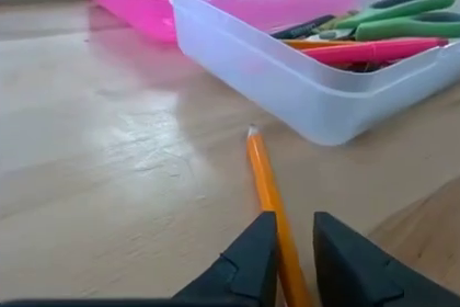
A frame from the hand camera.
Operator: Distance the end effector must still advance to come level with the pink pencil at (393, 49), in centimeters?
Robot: around 14.1 cm
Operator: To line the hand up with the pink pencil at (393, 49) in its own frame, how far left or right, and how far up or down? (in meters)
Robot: right: 0.070 m, up: 0.051 m
